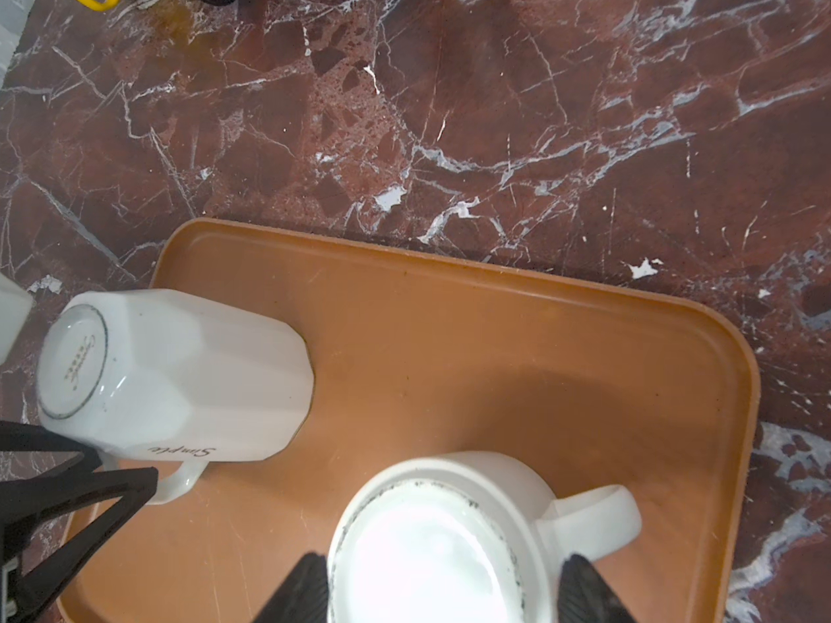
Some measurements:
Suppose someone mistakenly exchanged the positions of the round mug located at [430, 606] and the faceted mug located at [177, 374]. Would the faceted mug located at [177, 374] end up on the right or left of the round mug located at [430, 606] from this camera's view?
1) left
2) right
2
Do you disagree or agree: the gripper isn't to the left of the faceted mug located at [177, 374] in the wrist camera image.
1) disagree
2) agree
2
